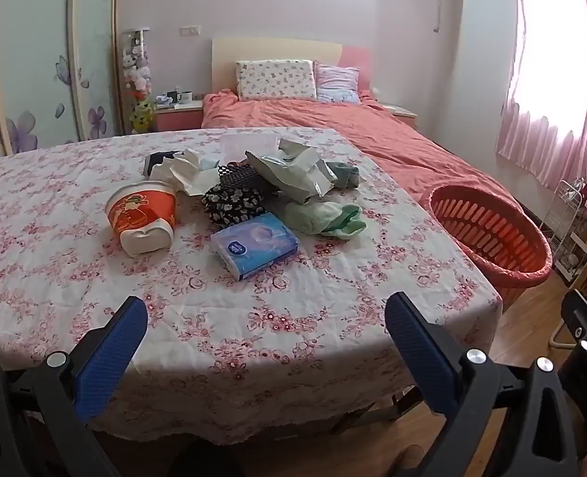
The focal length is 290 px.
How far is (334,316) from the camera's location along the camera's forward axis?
24.2 cm

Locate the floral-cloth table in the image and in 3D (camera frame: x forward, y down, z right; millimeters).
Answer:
(35, 266), at (226, 39, -289)

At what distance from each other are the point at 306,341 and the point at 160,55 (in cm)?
269.6

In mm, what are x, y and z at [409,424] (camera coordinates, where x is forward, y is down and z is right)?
(776, 640, 410)

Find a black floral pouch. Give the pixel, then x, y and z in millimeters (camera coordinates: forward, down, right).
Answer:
(233, 199), at (304, -42, -65)

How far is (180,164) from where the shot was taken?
32.9cm

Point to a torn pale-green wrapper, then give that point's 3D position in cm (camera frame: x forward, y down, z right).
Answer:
(296, 173), at (31.1, -7.2, 0.3)

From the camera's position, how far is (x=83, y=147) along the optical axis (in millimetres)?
515

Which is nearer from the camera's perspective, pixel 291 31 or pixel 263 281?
pixel 263 281

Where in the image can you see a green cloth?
(324,218)

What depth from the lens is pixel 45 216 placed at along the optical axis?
0.981ft

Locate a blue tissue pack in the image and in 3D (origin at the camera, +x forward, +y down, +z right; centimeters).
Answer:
(254,244), at (27.4, 0.6, -3.7)

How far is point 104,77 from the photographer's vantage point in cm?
167.7

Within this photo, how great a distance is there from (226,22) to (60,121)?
5.417ft

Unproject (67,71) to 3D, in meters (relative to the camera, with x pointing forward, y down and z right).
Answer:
(1.138, -1.015, -1.385)

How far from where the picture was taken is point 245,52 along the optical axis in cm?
208.4

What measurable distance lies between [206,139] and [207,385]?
519mm

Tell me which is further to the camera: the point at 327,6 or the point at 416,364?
the point at 327,6

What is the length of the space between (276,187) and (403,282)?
183 millimetres

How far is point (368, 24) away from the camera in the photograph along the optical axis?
221.8 cm

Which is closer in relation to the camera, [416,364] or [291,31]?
[416,364]

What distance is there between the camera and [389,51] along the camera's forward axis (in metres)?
2.43

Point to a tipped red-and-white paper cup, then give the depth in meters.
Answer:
(140, 218), 0.269 meters
